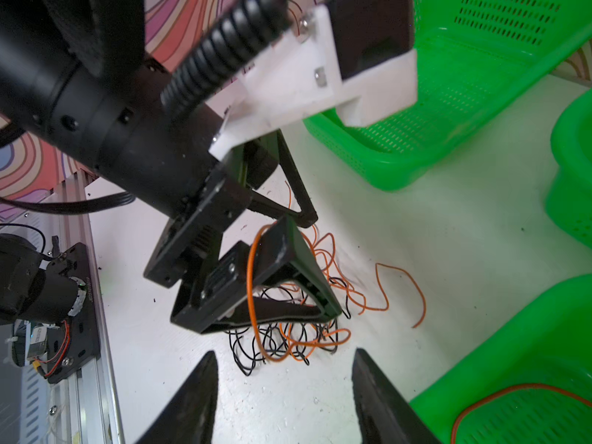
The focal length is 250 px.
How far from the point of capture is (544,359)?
22.4 centimetres

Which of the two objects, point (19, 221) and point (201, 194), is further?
point (19, 221)

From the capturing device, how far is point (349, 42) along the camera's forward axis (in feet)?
0.296

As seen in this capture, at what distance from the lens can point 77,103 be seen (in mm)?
88

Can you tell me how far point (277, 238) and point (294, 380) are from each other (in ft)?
0.722

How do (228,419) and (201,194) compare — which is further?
(228,419)

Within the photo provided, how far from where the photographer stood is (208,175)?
0.112 m

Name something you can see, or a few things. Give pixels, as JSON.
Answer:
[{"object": "orange cable", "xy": [250, 292]}]

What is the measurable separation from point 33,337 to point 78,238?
6.27 inches

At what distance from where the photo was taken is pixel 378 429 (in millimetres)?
73

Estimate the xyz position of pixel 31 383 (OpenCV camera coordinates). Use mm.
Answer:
(-362, 207, 316)

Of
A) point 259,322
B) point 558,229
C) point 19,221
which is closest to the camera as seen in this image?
point 259,322

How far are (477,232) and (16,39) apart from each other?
37.2cm

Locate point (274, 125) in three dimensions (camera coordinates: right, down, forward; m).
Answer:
(-0.009, -0.038, 0.102)

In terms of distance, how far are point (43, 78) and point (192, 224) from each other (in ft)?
0.231

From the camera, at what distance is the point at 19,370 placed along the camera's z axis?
0.329 metres

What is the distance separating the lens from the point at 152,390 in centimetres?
28.4

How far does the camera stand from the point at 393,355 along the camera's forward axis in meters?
0.253
